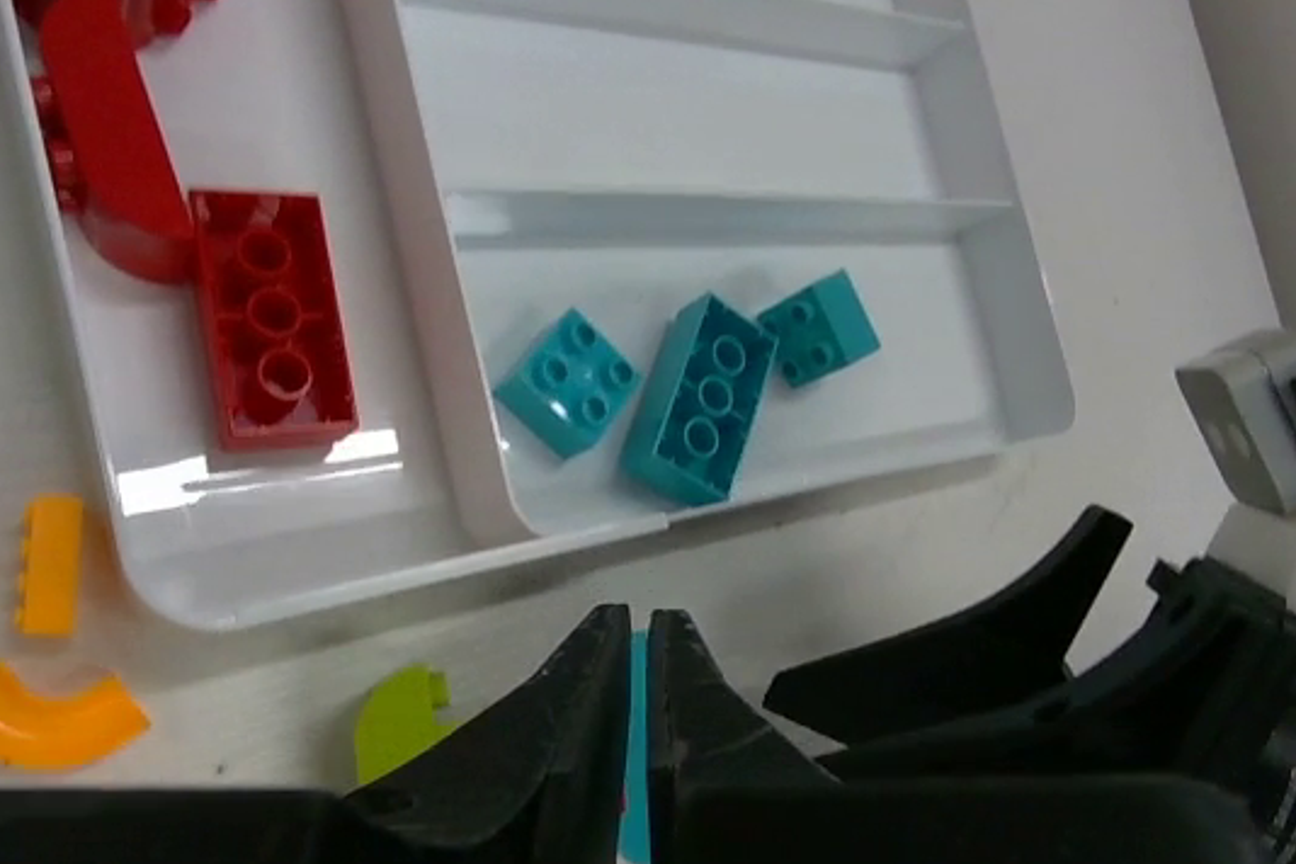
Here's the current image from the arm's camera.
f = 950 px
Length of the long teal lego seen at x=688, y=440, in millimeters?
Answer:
67
